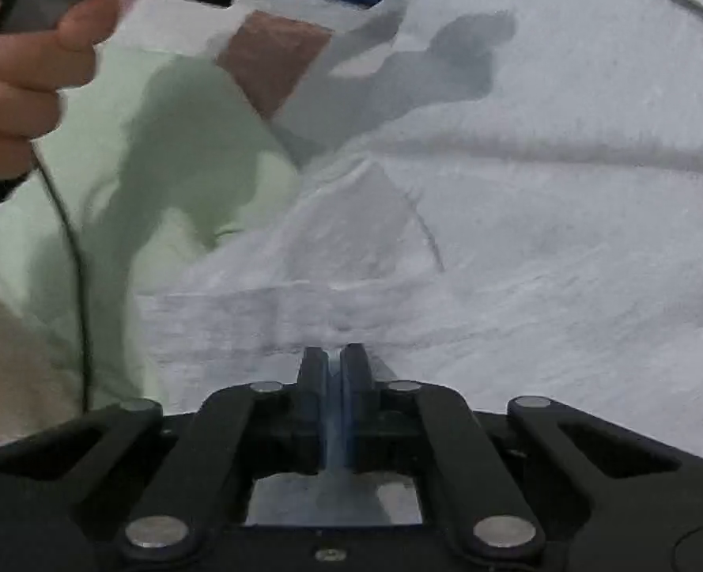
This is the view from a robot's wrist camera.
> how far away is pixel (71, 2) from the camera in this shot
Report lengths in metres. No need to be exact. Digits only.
0.14
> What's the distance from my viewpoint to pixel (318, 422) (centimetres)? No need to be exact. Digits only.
10
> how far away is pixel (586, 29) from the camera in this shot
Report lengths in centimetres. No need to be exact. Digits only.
19
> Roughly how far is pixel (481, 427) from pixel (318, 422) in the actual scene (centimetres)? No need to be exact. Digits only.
3
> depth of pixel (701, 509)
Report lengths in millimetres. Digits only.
58
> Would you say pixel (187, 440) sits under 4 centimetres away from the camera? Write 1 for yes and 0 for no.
0
